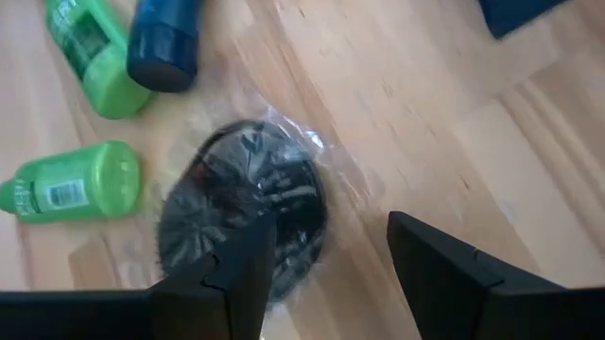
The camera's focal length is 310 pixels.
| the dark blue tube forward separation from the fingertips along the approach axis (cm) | 5 |
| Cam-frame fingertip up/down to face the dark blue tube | up |
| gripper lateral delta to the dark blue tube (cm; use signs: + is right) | -7 |
